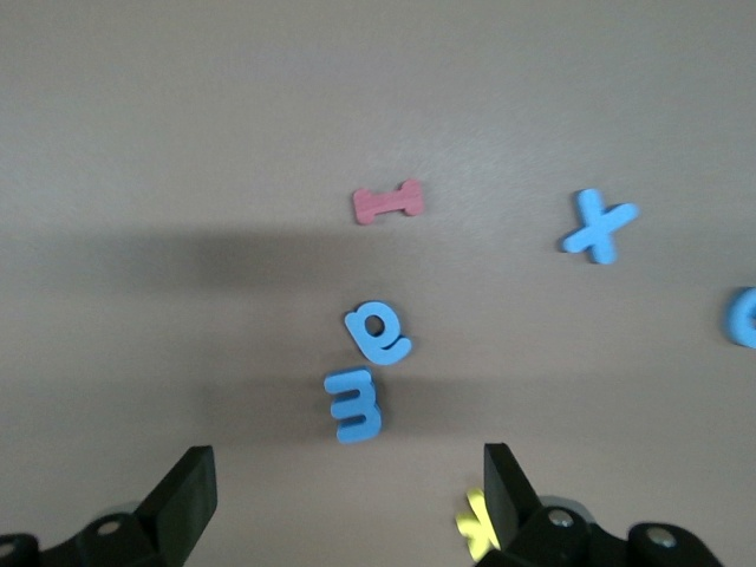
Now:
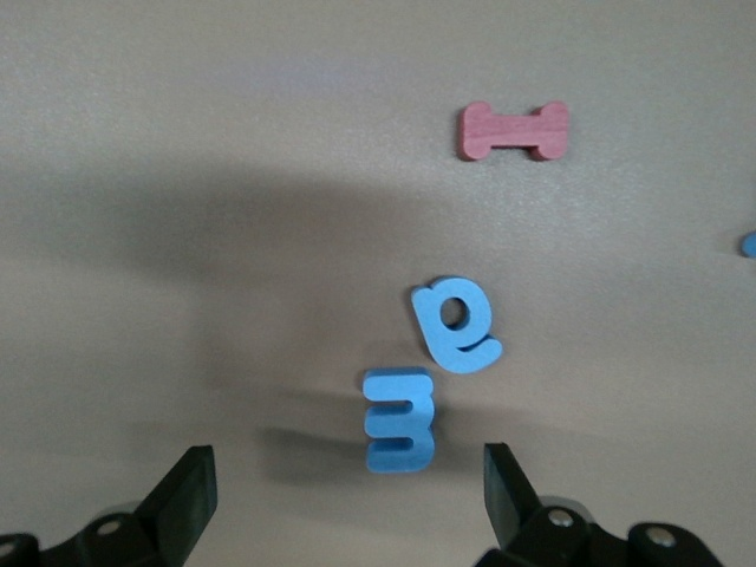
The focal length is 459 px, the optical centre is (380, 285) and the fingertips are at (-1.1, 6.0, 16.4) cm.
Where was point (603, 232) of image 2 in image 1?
[464, 253]
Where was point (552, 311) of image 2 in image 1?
[442, 313]
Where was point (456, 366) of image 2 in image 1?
[383, 360]
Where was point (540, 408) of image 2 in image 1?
[447, 378]
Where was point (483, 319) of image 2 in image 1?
[394, 326]
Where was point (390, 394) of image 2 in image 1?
[343, 387]
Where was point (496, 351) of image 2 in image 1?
[408, 345]
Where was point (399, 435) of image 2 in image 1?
[355, 414]
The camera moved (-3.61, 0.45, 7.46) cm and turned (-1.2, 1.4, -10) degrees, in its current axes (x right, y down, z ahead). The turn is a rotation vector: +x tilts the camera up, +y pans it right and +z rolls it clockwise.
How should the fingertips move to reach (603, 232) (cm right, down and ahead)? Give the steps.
Match in image 1: (464, 253)
Lens distortion: small
Without the rotation = (464, 253) rotated by (1.2, -1.4, 10) degrees = (458, 258)
Shift in x = 458 - 603 = -145 px
Pixels from centre = 458 - 380 = 78 px
Depth = (focal length * move right - pixels from centre * move ahead) / shift = (459 * (-3.61) - 78 * 7.46) / (-145) = (-1656.99 - 581.88) / (-145) = -2238.87 / (-145) = 15.4 cm
Right of the camera = (x - centre x) * depth / focal length = (603 - 380) * 15.4 / 459 = 7.5 cm
Down from the camera = (y - centre y) * depth / focal length = (232 - 285) * 15.4 / 459 = -1.8 cm
Offset = (right, down, depth) - fingertips = (7.5, -1.8, 15.4) - (-1.1, 6.0, 16.4) = (8.6, -7.8, -1.0) cm
Between the fingers? no
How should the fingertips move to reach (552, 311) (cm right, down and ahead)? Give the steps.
Match in image 1: (442, 313)
Lens distortion: small
Without the rotation = (442, 313) rotated by (1.2, -1.4, 10) degrees = (426, 313)
Shift in x = 426 - 552 = -126 px
Pixels from centre = 426 - 380 = 46 px
Depth = (focal length * move right - pixels from centre * move ahead) / shift = (459 * (-3.61) - 46 * 7.46) / (-126) = (-1656.99 - 343.16) / (-126) = -2000.15 / (-126) = 15.9 cm
Right of the camera = (x - centre x) * depth / focal length = (552 - 380) * 15.9 / 459 = 6.0 cm
Down from the camera = (y - centre y) * depth / focal length = (311 - 285) * 15.9 / 459 = 0.9 cm
Offset = (right, down, depth) - fingertips = (6.0, 0.9, 15.9) - (-1.1, 6.0, 16.4) = (7.1, -5.1, -0.5) cm
Between the fingers? no
